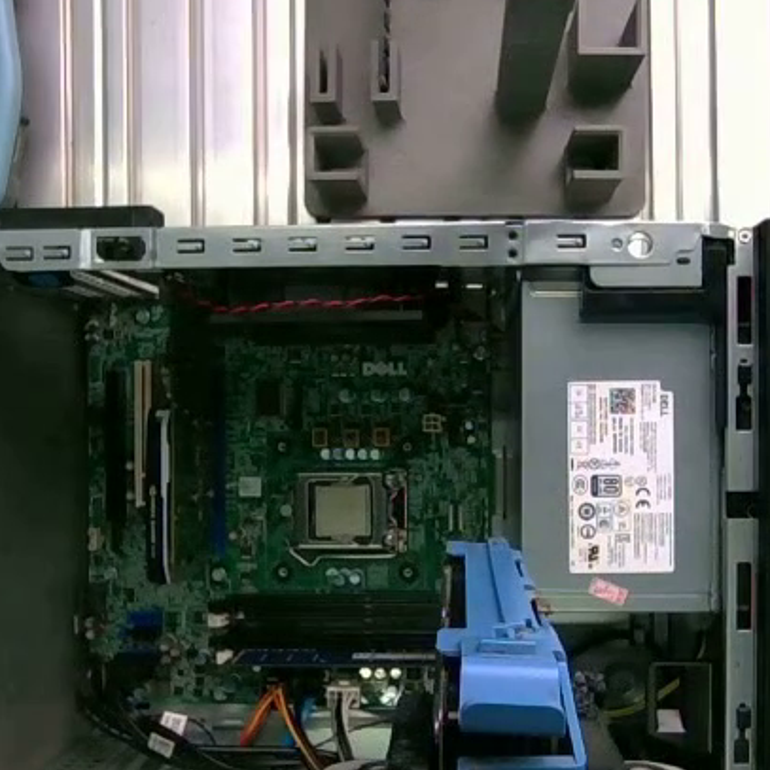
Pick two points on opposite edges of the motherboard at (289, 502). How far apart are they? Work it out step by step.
Real size ~ 24.3 cm
Edges: (90, 501), (493, 504)
Size in the image = sqrt((493 - 90)**2 + (504 - 501)**2) = 403 px
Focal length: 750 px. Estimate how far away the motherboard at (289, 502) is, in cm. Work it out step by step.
Distance = focal length * real size / size in the image = 750 * 24.3 / 403 = 45.2 cm
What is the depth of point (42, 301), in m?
0.40
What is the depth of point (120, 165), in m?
0.46
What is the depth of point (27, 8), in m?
0.46
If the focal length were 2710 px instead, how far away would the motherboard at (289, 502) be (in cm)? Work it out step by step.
Distance = focal length * real size / size in the image = 2710 * 24.3 / 403 = 163.4 cm
